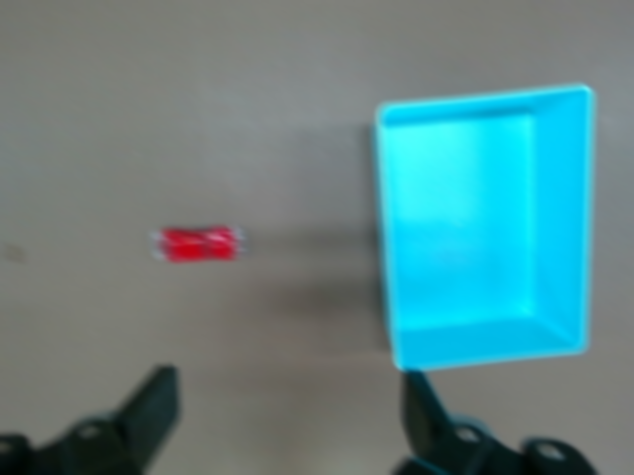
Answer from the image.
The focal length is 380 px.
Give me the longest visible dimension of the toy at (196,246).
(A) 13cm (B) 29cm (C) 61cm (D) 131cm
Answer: A
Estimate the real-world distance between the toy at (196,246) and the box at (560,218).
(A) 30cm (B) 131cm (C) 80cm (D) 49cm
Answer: D
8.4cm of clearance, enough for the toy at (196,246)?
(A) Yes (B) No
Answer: A
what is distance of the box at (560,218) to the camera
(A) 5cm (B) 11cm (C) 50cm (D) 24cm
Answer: C
